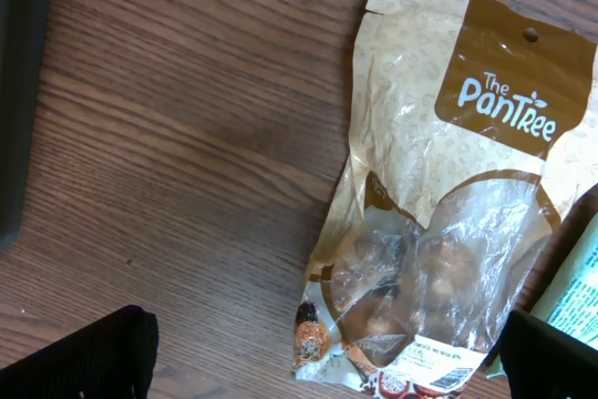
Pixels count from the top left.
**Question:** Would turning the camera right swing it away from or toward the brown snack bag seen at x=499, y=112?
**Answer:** Toward.

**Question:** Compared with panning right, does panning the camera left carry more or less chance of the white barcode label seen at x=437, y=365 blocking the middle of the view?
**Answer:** Less.

